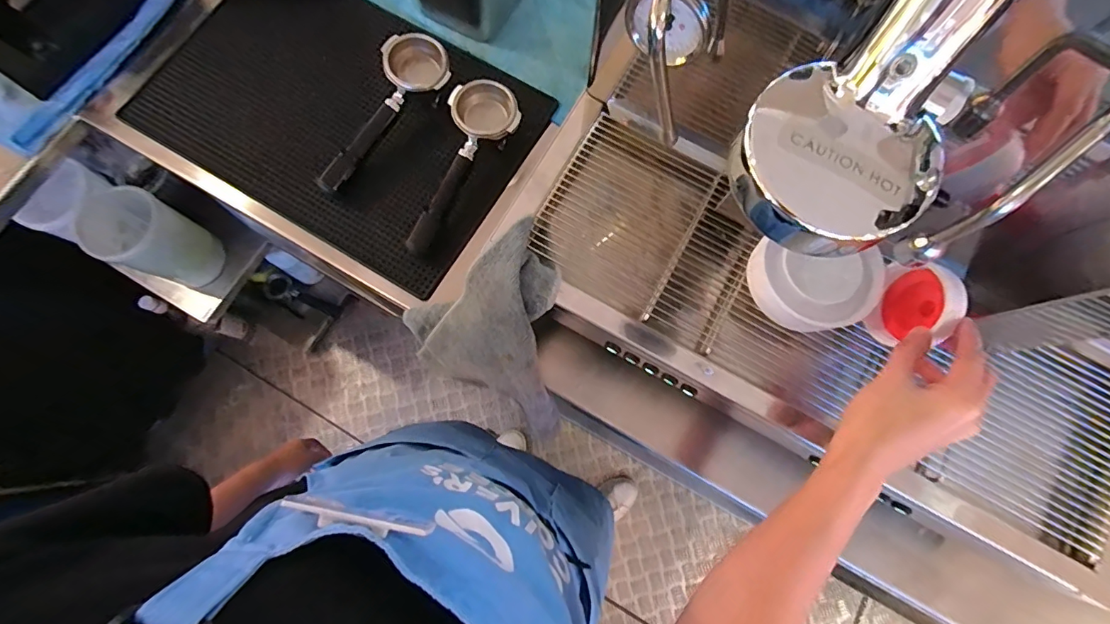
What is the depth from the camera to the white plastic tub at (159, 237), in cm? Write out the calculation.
Edges: (75, 215), (226, 259)
Physical size across the line of sight ≈ 28.2 cm
Size in pixels = sqrt((226 - 75)^2 + (259 - 215)^2) = 157 px
Focal length ≈ 480 px
Distance = focal length * physical size / size in pixels = 480 * 28.2 / 157 = 86.2 cm
